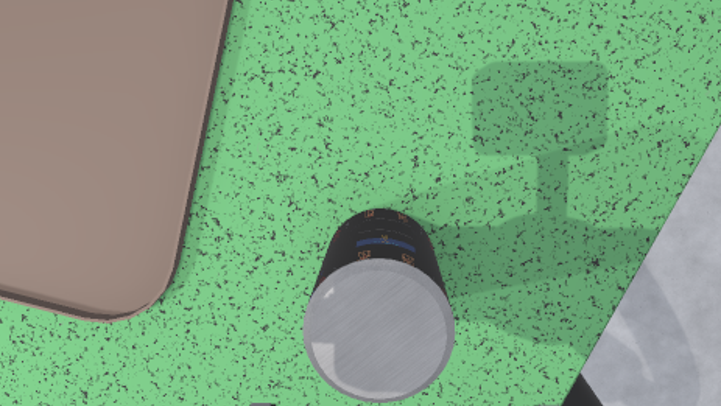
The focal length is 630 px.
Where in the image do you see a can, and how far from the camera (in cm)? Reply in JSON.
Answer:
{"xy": [379, 310], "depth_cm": 26.6}

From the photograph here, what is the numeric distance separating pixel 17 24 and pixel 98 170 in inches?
3.77

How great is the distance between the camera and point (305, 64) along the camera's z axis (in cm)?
36.8

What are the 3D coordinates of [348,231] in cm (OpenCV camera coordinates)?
(-0.7, 1.5, 34.0)

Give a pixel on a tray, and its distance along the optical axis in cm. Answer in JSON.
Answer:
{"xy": [38, 105], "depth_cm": 37.6}

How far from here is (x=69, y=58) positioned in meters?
0.370

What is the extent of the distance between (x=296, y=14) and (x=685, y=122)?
235 mm

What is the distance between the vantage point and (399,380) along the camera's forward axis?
271 mm

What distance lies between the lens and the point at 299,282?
1.287 ft

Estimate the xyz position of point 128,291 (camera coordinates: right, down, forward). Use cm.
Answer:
(-14.6, 5.6, 39.5)

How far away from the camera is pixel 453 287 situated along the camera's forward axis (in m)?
0.389

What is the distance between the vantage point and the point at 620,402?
53.07 inches

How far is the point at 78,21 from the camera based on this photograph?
1.200ft

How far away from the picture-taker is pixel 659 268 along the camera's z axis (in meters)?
1.292
